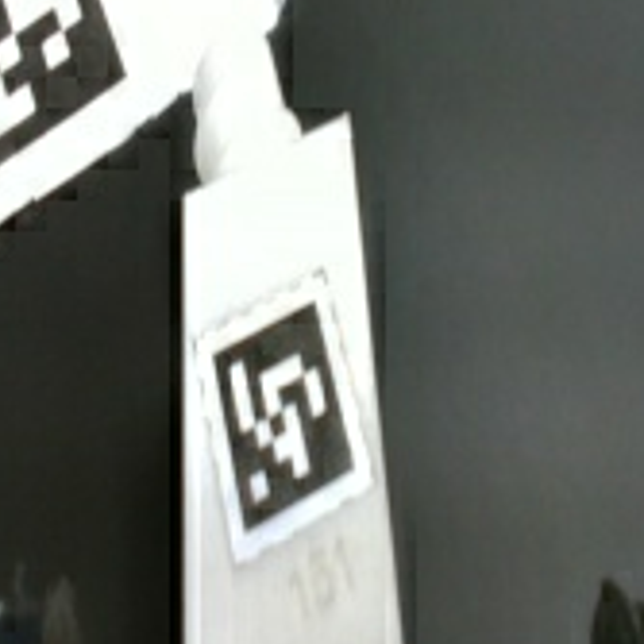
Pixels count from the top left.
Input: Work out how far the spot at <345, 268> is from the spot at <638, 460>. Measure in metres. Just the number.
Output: 0.08
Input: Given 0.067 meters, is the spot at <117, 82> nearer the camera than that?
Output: nope
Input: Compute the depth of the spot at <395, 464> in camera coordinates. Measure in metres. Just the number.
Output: 0.14
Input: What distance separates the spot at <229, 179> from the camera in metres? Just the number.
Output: 0.12
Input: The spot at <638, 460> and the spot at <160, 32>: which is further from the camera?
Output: spot at <160, 32>
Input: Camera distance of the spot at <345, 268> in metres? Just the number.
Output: 0.11
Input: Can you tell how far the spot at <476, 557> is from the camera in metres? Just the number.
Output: 0.14
